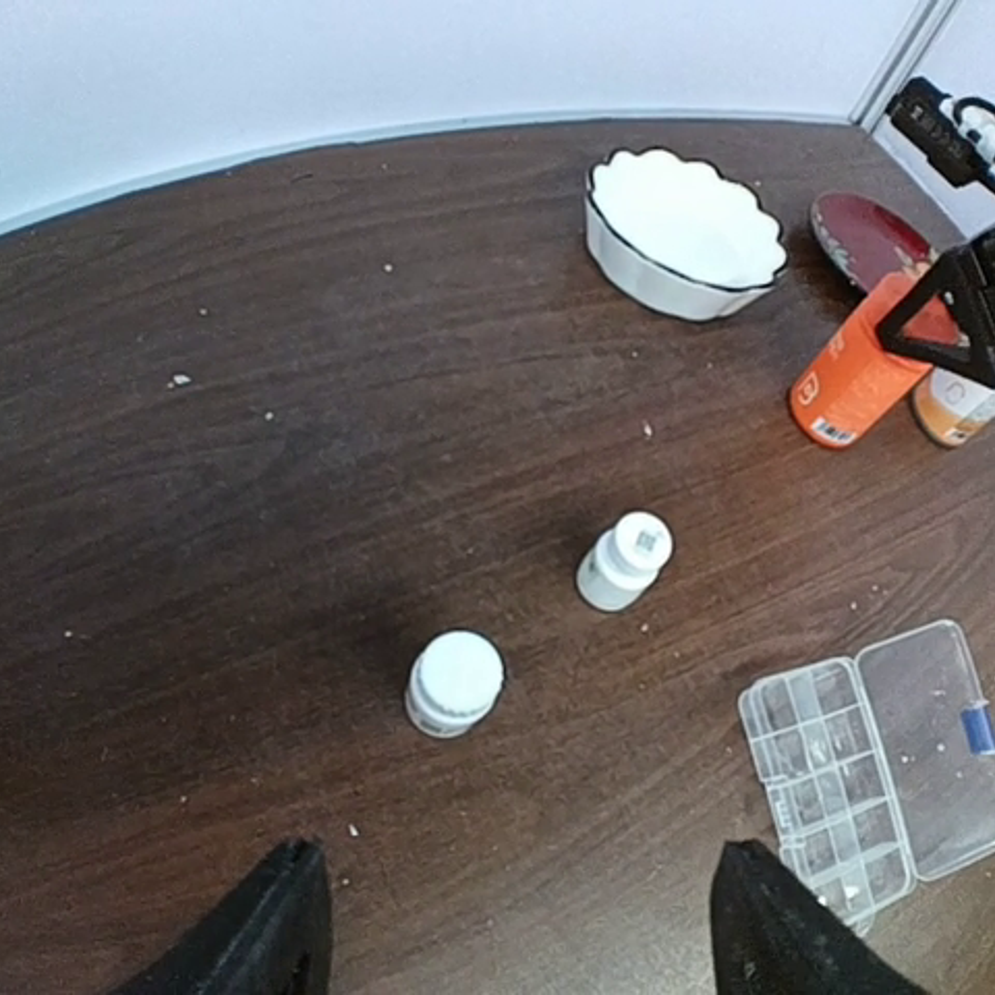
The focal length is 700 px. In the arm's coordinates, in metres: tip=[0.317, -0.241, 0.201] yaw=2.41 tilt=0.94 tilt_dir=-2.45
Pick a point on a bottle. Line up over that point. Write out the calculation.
Bottle: at (629, 558)
Where the gripper would land: (429, 873)
Gap right in the image ≈ 0.070 m
Gap up in the image ≈ 0.124 m
Image right, in the arm's axes = (cos(yaw), sin(yaw)) = (cos(2.41), sin(2.41)) = (-0.744, 0.668)
Image up, in the arm's axes = (-sin(yaw), cos(yaw)) = (-0.668, -0.744)
Move = gap right * image right + gap up * image up = 0.070 * (-0.744, 0.668) + 0.124 * (-0.668, -0.744) = (-0.135, -0.045) m
Goal = tip + move = (0.317, -0.241) + (-0.135, -0.045) = (0.182, -0.286) m
Distance to move = sqrt((-0.135)^2 + (-0.045)^2) = 0.142 m
Lined up before moving (within 0.02 m)? 0.142 >= 0.02, so no
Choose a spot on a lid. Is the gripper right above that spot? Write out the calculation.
Lid: at (873, 747)
Where the gripper would land: (429, 873)
Gap right in the image ≈ 0.222 m
Gap up in the image ≈ 0.053 m
Image right, in the arm's axes = (cos(yaw), sin(yaw)) = (cos(2.41), sin(2.41)) = (-0.744, 0.668)
Image up, in the arm's axes = (-sin(yaw), cos(yaw)) = (-0.668, -0.744)
Move = gap right * image right + gap up * image up = 0.222 * (-0.744, 0.668) + 0.053 * (-0.668, -0.744) = (-0.201, 0.109) m
Goal = tip + move = (0.317, -0.241) + (-0.201, 0.109) = (0.116, -0.132) m
Distance to move = sqrt((-0.201)^2 + 0.109^2) = 0.229 m
Lined up (within 0.02 m)? 0.229 >= 0.02, so no
